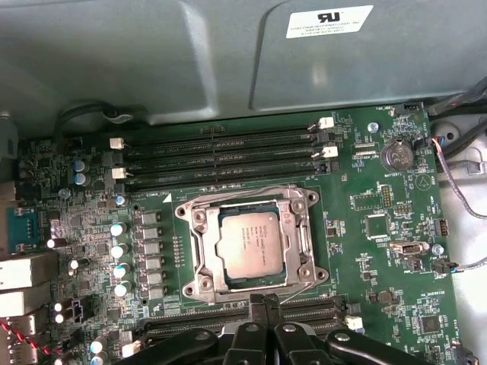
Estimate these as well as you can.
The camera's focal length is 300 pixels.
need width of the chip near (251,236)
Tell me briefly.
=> Around 0.043m across.
